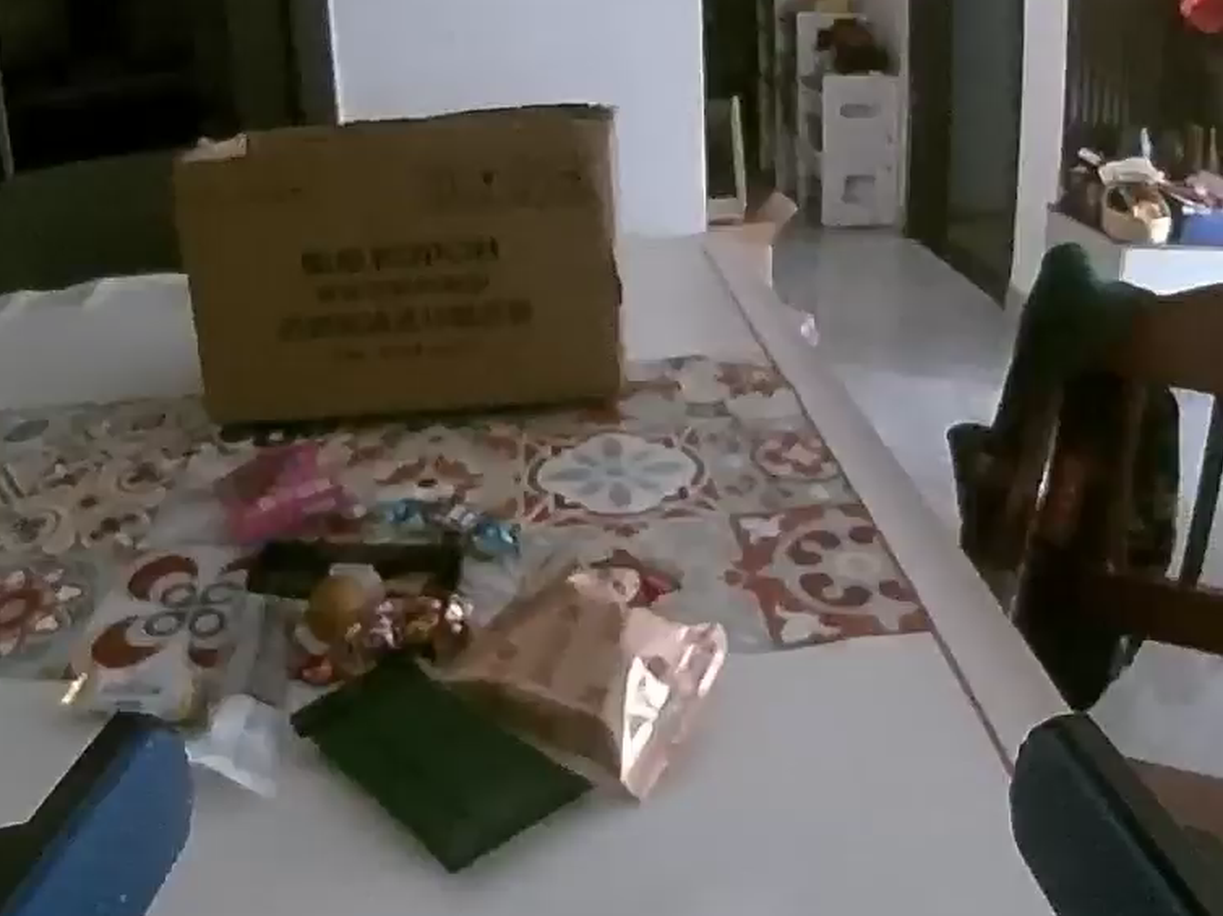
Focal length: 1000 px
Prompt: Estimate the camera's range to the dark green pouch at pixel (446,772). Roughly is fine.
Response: Roughly 29 cm

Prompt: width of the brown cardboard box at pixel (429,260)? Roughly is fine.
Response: Roughly 15 cm

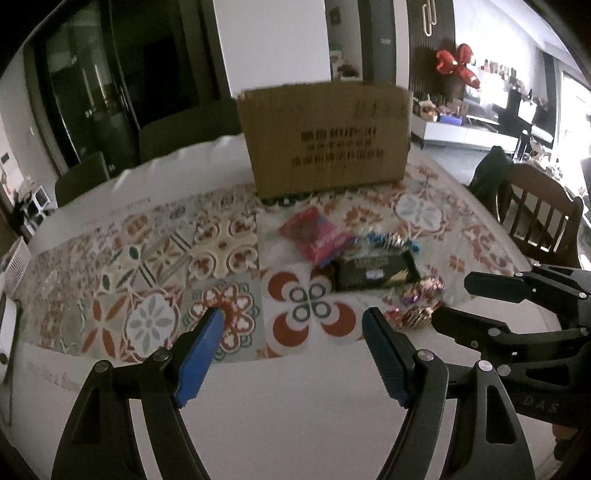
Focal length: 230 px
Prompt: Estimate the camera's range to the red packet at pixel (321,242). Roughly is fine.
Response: Roughly 24 cm

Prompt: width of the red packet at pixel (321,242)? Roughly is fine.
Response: Roughly 5 cm

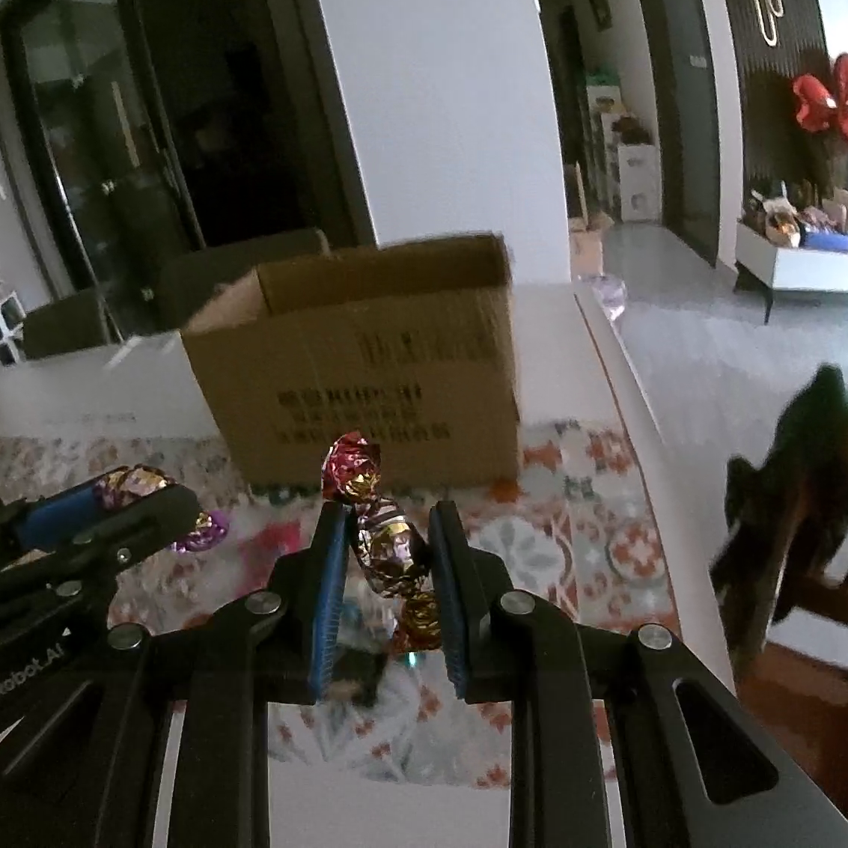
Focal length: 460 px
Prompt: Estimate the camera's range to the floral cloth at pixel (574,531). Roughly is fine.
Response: Roughly 29 cm

